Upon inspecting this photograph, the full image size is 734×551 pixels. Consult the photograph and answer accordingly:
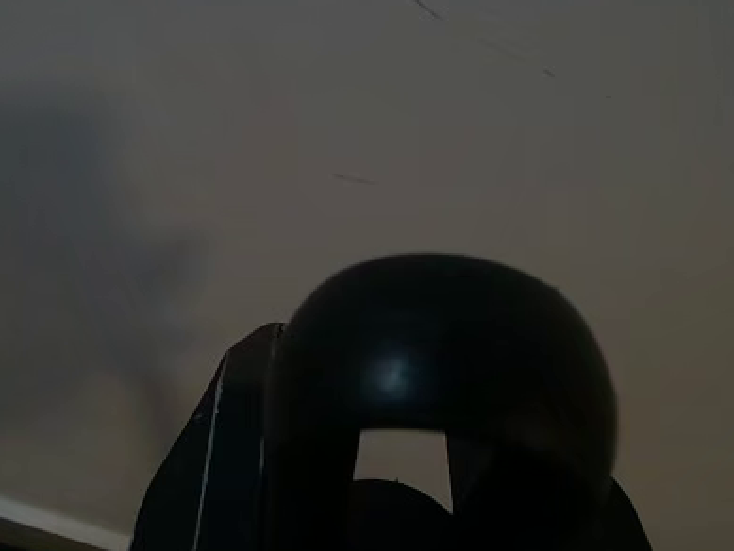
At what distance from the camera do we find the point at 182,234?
328 mm

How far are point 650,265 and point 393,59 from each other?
4.55 inches

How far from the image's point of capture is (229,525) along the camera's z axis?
0.070m

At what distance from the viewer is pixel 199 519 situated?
2.78 inches

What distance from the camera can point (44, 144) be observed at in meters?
0.308

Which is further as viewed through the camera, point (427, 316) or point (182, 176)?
point (182, 176)

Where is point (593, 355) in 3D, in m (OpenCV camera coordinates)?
(0.020, 0.007, 0.070)

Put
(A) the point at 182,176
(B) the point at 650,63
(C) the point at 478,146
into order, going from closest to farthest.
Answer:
(B) the point at 650,63
(C) the point at 478,146
(A) the point at 182,176

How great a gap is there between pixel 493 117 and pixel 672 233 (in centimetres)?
7.2

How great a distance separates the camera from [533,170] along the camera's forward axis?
0.257 metres

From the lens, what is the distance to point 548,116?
0.789 feet

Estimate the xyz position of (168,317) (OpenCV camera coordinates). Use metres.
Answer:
(-0.099, 0.021, 0.376)

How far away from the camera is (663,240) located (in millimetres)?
265

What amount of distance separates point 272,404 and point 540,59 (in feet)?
0.604

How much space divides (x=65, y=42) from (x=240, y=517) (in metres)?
0.243

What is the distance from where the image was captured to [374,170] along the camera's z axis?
274mm

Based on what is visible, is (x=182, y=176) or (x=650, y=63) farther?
(x=182, y=176)

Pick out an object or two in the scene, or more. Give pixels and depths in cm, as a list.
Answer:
- black knob [440,368]: 6.4 cm
